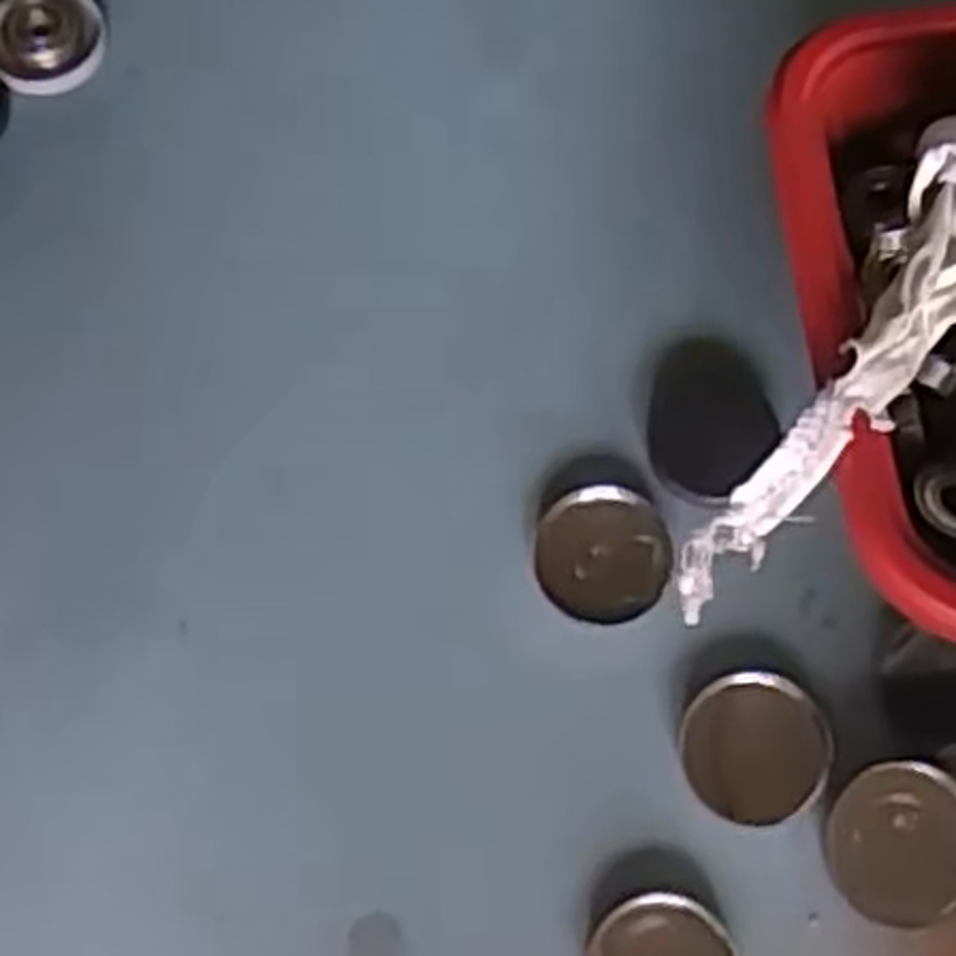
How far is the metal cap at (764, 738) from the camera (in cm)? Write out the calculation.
Edges: (754, 668), (754, 828)
True size ≈ 3.7 cm
Size in pixels = 828 − 668 = 160 px
Focal length ≈ 1450 px
Depth = focal length × true size ÷ size in pixels = 1450 × 3.7 ÷ 160 = 33.5 cm
